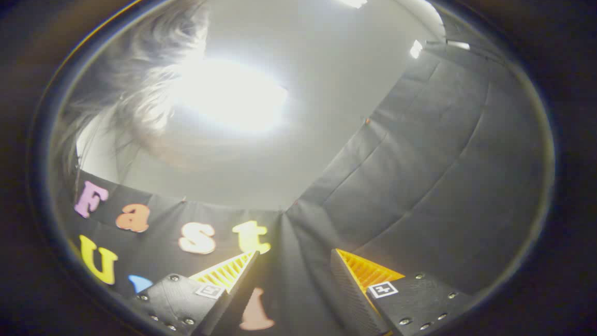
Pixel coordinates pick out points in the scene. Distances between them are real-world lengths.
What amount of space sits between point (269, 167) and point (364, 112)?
55.9 centimetres

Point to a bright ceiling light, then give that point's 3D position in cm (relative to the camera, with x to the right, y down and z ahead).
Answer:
(230, 95), at (-25.2, -30.9, 53.1)

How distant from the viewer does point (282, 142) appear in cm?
74.7

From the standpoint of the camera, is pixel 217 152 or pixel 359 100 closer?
pixel 359 100

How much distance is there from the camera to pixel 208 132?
65.2 centimetres

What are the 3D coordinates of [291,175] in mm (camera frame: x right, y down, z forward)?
(-38, 45, 905)

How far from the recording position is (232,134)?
679 millimetres

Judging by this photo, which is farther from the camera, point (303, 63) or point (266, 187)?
point (266, 187)

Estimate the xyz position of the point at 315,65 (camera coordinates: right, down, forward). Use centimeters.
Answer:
(6.2, -41.7, 48.7)

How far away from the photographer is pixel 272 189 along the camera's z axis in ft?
3.061

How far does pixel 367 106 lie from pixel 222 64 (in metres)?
0.609

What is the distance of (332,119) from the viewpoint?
2.231 feet

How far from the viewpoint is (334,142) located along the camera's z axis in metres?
0.770

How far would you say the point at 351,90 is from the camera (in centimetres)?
57.5

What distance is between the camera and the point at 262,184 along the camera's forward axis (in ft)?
3.056

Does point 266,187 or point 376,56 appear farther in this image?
point 266,187

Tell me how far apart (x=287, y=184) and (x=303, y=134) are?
0.365m

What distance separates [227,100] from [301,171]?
1.796 ft
